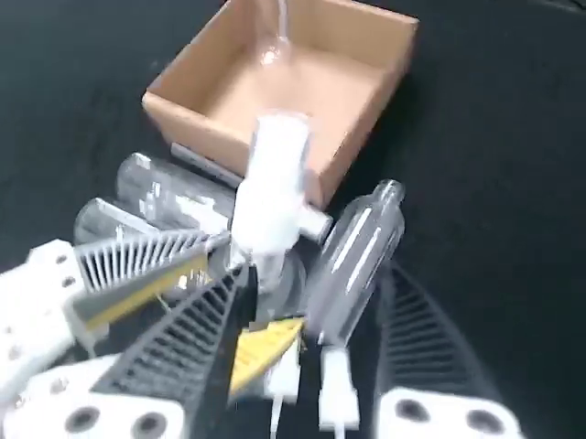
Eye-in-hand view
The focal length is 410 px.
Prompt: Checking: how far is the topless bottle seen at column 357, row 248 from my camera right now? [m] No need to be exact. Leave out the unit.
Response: 0.24

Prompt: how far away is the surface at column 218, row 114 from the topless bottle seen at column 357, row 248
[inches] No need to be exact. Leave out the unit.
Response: 7

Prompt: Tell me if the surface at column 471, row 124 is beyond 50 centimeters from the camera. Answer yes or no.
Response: no

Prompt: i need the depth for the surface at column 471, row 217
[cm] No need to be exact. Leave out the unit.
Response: 28

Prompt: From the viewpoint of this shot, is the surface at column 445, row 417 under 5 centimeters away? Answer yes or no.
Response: no

